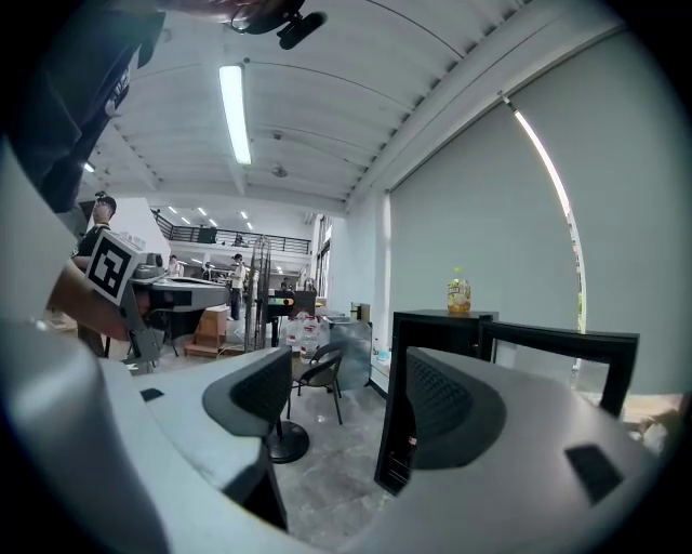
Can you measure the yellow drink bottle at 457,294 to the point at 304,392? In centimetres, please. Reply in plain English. The Euclidean distance from the yellow drink bottle at 457,294 to the point at 304,392 measures 188.7 centimetres.
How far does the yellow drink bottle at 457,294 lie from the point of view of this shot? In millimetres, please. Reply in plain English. Along the camera's viewing axis, the yellow drink bottle at 457,294 is 662 millimetres out.
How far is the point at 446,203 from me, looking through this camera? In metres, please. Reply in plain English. Seen from the camera, the point at 446,203 lies at a depth of 1.317 metres.
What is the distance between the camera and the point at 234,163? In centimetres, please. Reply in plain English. In camera coordinates, the point at 234,163 has a depth of 184.4 centimetres.
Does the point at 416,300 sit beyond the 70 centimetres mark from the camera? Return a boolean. True
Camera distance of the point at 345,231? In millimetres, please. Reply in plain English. The distance between the lens and the point at 345,231 is 3383 millimetres.
